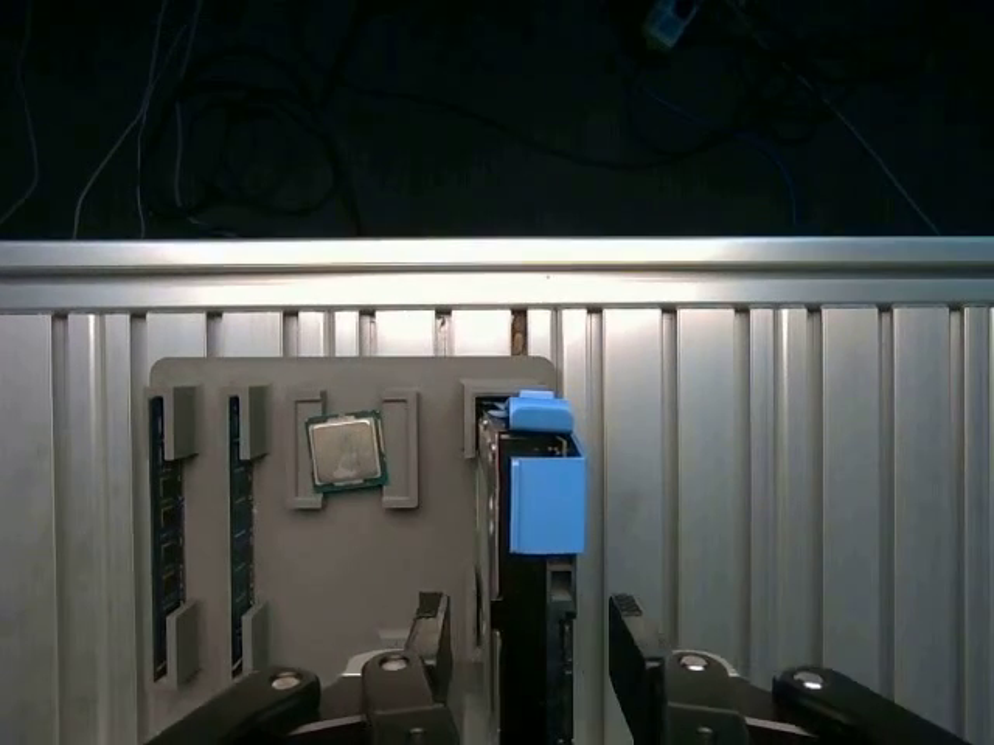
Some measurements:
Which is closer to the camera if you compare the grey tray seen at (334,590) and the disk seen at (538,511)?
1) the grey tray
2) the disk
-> 2) the disk
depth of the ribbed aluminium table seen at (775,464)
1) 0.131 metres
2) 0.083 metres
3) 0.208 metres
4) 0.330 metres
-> 4) 0.330 metres
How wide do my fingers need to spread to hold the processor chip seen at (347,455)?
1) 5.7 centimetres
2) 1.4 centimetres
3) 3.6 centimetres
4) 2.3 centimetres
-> 3) 3.6 centimetres
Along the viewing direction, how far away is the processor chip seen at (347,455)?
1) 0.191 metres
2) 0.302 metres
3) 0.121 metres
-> 2) 0.302 metres
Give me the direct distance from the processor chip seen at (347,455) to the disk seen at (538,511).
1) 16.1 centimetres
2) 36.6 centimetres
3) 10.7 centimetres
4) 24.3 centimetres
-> 1) 16.1 centimetres
